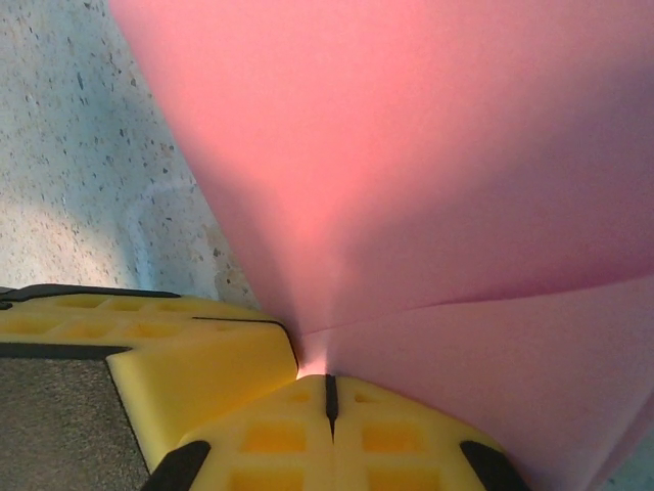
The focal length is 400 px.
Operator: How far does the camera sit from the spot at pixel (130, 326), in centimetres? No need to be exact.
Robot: 8 cm
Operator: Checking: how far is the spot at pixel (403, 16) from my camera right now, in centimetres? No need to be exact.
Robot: 6 cm
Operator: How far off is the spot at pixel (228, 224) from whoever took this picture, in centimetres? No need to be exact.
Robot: 10 cm
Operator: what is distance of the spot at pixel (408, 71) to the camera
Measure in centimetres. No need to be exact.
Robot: 6 cm
